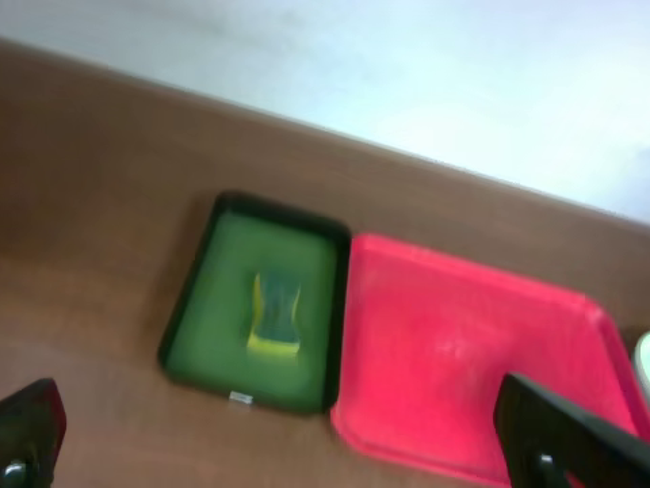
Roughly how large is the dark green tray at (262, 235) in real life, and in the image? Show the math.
Physical size ≈ 19.2 cm
Edges: (185, 279), (342, 327)
Size in pixels = sqrt((342 - 185)^2 + (327 - 279)^2) = 164 px
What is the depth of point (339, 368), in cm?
47.5
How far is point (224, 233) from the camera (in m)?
0.584
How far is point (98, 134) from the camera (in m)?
0.663
